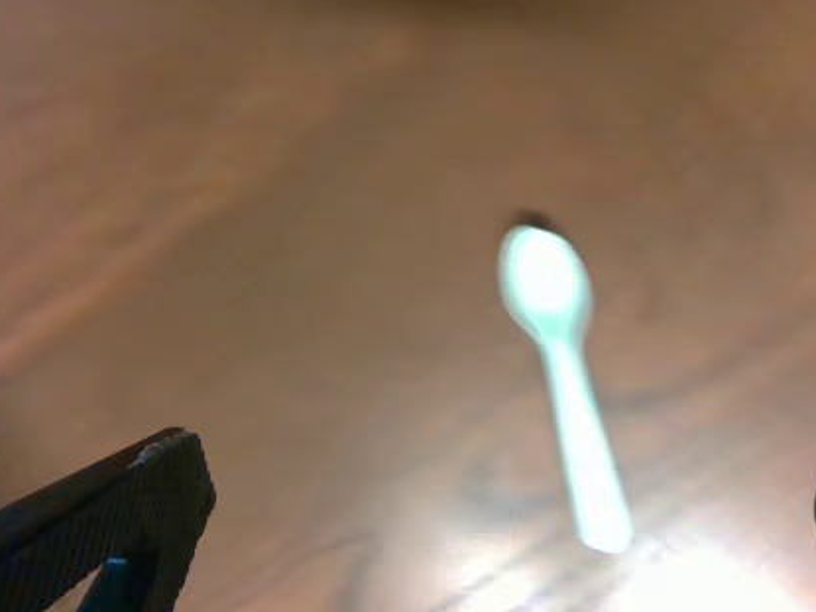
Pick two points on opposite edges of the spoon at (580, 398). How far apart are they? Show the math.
Actual span ≈ 16.6 cm
Endpoints: (525, 226), (627, 546)
Span in the image = √((627 - 525)² + (546 - 226)²) = 336 px
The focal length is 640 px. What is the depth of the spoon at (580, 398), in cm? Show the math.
Distance = focal length · actual span / span in the image = 640 · 16.6 / 336 = 31.6 cm
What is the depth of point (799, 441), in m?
0.308
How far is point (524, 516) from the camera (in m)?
0.316
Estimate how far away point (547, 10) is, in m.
0.309
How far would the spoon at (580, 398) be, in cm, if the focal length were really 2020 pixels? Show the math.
Distance = focal length · actual span / span in the image = 2020 · 16.6 / 336 = 99.8 cm
